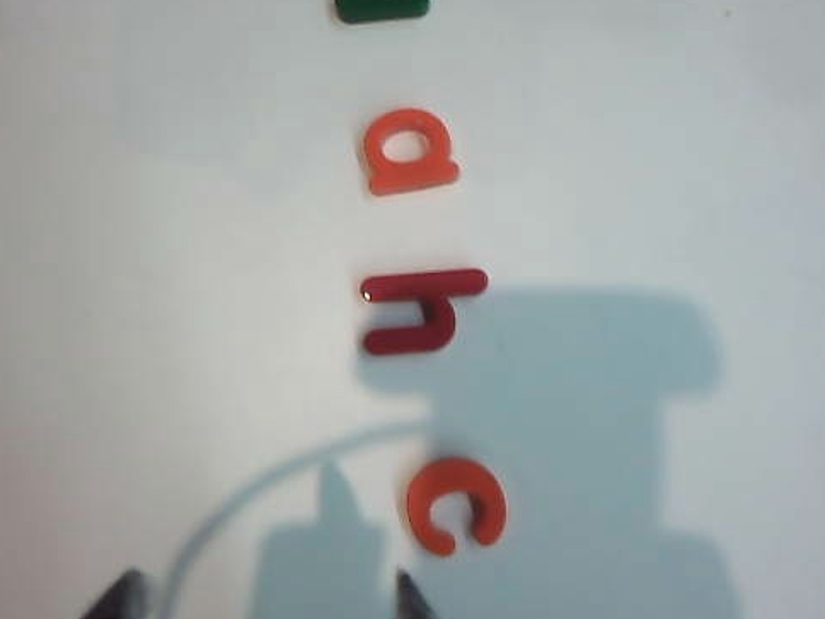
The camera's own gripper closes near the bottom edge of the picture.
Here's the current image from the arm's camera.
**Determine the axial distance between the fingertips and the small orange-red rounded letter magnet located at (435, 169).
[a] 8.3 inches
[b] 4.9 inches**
[b] 4.9 inches

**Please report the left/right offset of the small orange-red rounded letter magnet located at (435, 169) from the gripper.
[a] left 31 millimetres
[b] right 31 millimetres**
[b] right 31 millimetres

